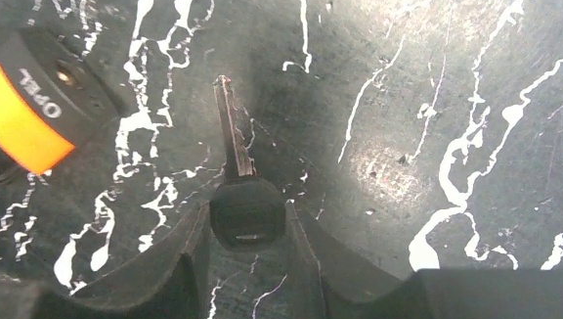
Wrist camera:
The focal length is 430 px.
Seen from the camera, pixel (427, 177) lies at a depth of 176 millimetres.
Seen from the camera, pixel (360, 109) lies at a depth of 168 millimetres.
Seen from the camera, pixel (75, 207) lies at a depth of 190 millimetres.
